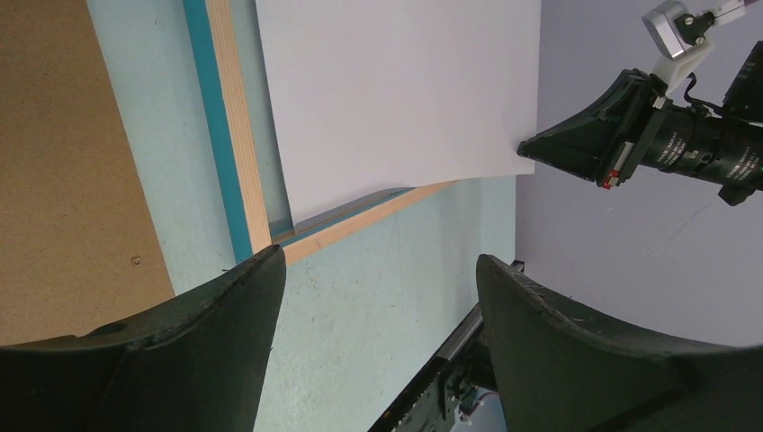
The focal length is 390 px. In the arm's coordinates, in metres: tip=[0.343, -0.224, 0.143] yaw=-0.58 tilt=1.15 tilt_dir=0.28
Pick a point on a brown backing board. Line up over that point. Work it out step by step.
Brown backing board: at (77, 231)
Going straight down, the gripper lands at: (192, 234)
Gap right in the picture ≈ -0.056 m
Gap up in the picture ≈ 0.009 m
Picture right, in the arm's axes = (cos(yaw), sin(yaw)) = (cos(-0.58), sin(-0.58)) = (0.836, -0.548)
Picture up, in the arm's axes = (-sin(yaw), cos(yaw)) = (0.548, 0.836)
Move = gap right × picture right + gap up × picture up = -0.056 × (0.836, -0.548) + 0.009 × (0.548, 0.836) = (-0.042, 0.038) m
New position = tip + move = (0.343, -0.224) + (-0.042, 0.038) = (0.301, -0.186) m
Length of the move = √((-0.042)² + 0.038²) = 0.057 m
Lined up before moving (within 0.02 m)? 0.057 ≥ 0.02, so no
